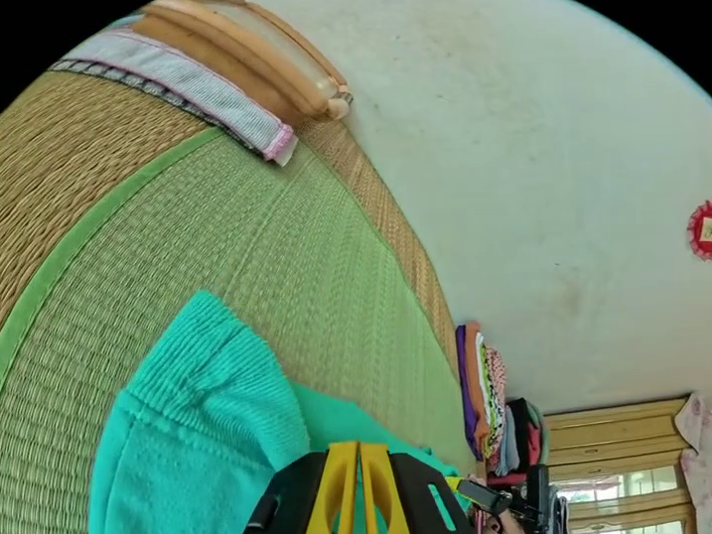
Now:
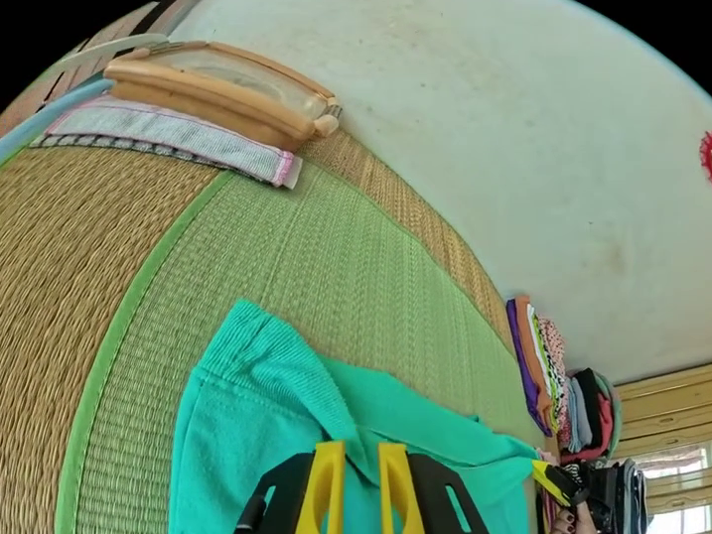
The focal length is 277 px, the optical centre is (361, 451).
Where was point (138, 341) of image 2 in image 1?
[47, 340]
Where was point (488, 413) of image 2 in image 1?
[435, 441]
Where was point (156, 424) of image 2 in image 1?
[64, 477]
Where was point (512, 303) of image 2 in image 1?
[462, 329]
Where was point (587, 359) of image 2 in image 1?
[522, 389]
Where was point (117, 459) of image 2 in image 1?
[14, 531]
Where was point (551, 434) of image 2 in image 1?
[482, 459]
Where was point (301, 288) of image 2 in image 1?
[273, 287]
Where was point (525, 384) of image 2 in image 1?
[466, 411]
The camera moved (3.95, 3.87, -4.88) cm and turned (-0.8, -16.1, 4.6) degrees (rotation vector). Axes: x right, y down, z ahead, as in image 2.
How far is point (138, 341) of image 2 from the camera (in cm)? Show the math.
Match in image 1: (47, 340)
Lens distortion: too large to triangulate
Estimated depth ~ 15.6 cm
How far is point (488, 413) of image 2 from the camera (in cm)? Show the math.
Match in image 1: (435, 441)
Lens distortion: too large to triangulate
Estimated depth ~ 60.0 cm
